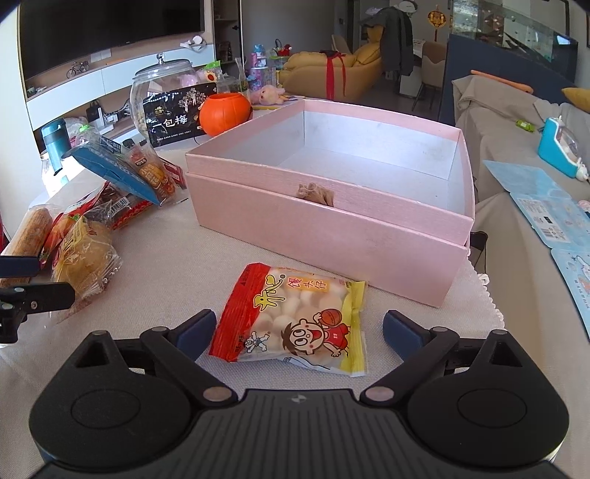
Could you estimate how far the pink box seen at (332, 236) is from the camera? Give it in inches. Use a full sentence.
Seen from the camera, the pink box seen at (332, 236) lies at a depth of 6.4 in.
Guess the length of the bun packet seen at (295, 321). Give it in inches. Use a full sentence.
The length of the bun packet seen at (295, 321) is about 2.7 in.
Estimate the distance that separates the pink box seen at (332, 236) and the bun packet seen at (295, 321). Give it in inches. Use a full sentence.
In the real scene, the pink box seen at (332, 236) and the bun packet seen at (295, 321) are separated by 2.3 in, point to point.
